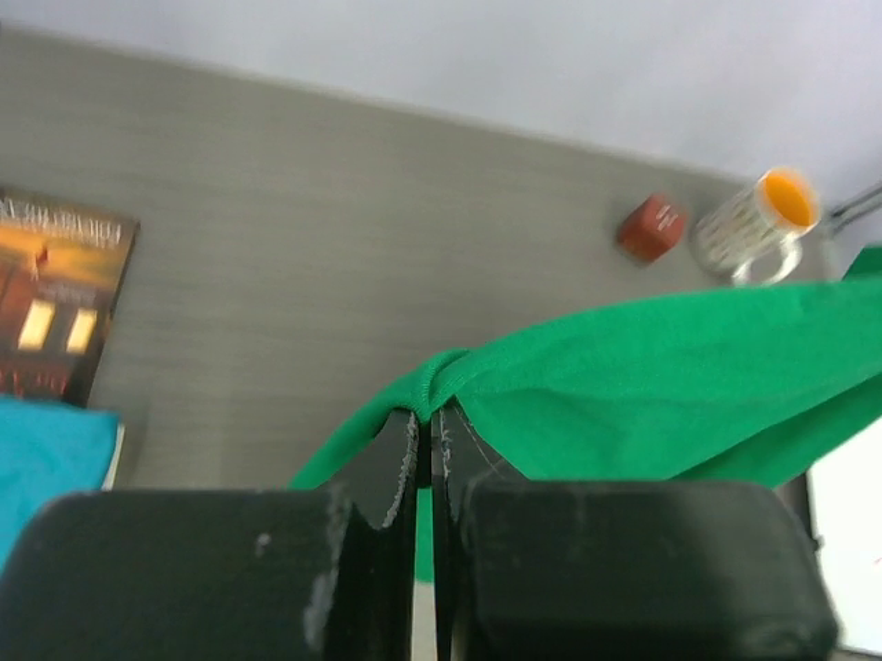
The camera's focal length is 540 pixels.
> Which lies at the greater depth: the dark-covered book near (65,251) or the red block near (651,230)?
The red block.
